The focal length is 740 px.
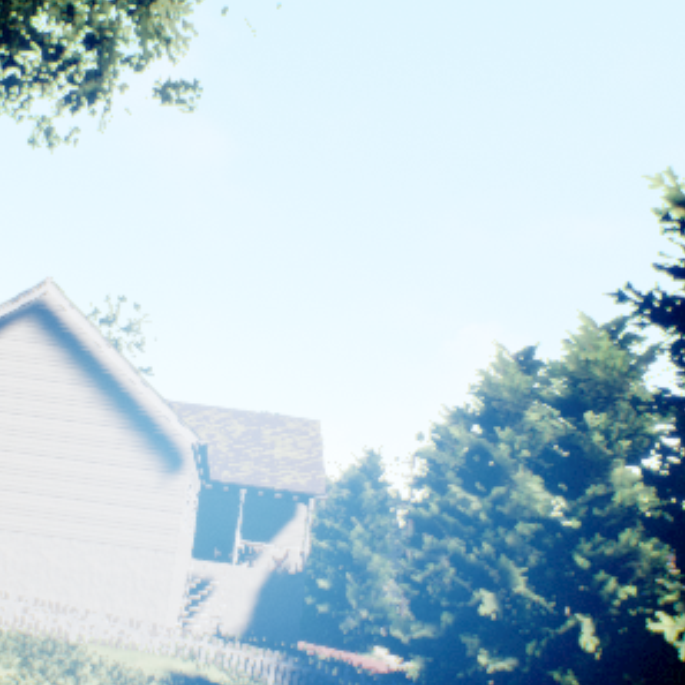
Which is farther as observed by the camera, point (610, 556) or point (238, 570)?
point (238, 570)

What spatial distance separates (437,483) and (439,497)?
1.29 m

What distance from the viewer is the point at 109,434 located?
71.0 feet

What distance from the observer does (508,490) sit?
897 inches

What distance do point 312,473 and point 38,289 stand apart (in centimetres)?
1575

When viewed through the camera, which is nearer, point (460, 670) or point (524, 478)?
point (460, 670)

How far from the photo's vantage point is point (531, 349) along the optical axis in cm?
2380

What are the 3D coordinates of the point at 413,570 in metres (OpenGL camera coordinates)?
(2.55, -8.72, -27.85)

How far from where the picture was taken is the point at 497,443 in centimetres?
2248

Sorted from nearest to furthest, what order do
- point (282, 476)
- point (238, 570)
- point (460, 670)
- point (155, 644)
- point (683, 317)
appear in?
point (683, 317) → point (155, 644) → point (460, 670) → point (238, 570) → point (282, 476)

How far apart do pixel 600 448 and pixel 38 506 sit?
15264 mm

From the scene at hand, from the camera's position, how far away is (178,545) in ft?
71.7

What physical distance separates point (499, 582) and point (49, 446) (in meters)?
13.9

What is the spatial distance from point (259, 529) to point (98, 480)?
13688 mm

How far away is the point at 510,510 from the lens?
21291 mm

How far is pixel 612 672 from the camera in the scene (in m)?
11.2

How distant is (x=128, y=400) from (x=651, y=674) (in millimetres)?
15961

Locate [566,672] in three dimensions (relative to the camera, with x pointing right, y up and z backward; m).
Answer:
(4.46, -6.79, -15.33)

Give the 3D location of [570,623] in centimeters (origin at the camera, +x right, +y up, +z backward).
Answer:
(457, -585, -1552)

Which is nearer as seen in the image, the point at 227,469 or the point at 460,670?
the point at 460,670

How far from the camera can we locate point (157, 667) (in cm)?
1662

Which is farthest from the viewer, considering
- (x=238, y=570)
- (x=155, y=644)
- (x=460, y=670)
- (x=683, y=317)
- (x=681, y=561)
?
(x=238, y=570)

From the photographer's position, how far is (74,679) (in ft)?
41.6
